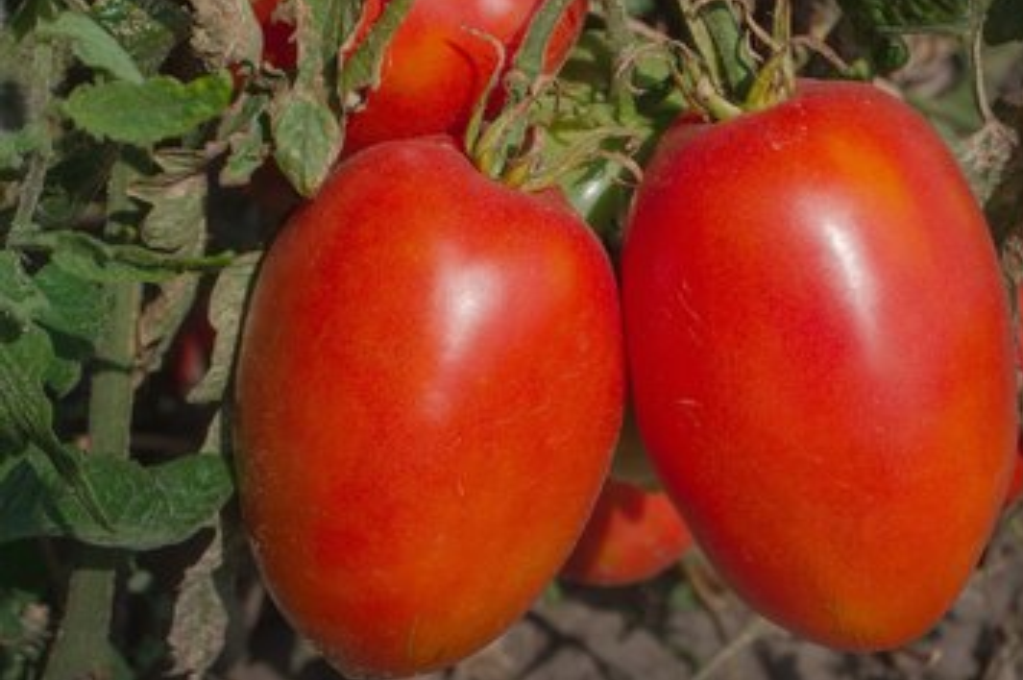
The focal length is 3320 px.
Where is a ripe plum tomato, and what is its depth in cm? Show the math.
Location: (825, 358)
Opposite edges: (779, 105), (871, 646)
Span in pixels = sqrt((871 - 779)^2 + (646 - 105)^2) = 549 px
Actual span ≈ 7.6 cm
Distance = focal length * actual span / span in pixels = 3320 * 7.6 / 549 = 46.0 cm
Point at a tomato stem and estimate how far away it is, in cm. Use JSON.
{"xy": [102, 439], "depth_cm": 47.6}
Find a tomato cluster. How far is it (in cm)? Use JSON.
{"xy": [537, 335], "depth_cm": 45.1}
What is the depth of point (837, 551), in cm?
46.3
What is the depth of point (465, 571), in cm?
46.1
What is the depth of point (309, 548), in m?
0.461
